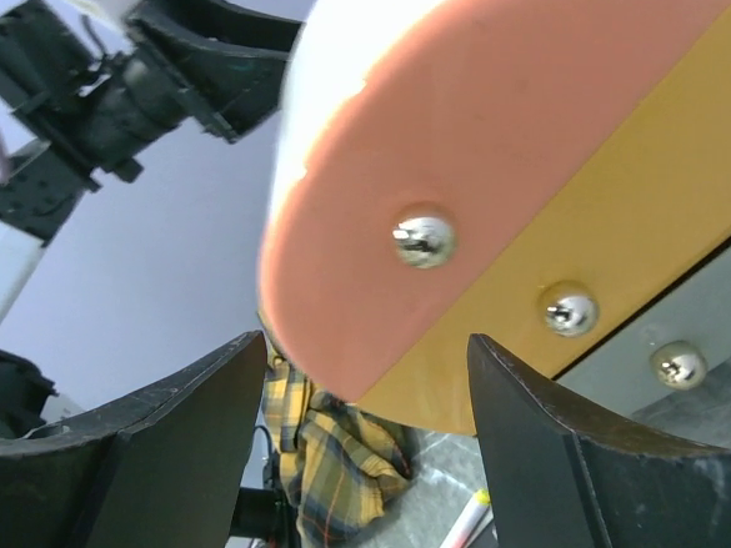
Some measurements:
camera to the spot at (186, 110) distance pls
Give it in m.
0.378 meters
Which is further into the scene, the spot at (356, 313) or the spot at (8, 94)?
The spot at (8, 94)
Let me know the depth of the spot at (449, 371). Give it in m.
0.228 meters
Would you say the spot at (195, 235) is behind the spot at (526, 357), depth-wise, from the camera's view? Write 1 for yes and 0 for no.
1
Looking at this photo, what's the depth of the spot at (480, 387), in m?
0.125 meters
